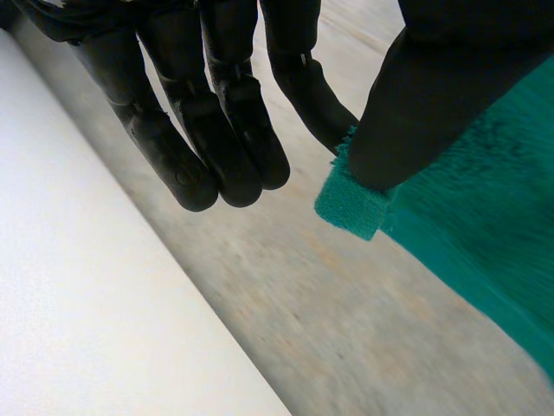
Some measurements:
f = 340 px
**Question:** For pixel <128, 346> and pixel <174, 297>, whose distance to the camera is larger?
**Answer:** It would be pixel <174, 297>.

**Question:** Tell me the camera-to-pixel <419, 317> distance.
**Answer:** The depth is 50.0 cm.

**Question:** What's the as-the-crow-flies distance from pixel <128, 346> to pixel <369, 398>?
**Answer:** Close to 35.4 cm.

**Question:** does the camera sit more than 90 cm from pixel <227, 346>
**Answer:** Nope.

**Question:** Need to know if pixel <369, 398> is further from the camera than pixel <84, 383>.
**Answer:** Yep.

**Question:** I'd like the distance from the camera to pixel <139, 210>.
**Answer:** Estimated at 69.1 cm.

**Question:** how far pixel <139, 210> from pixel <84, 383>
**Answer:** Roughly 36.6 cm in a straight line.

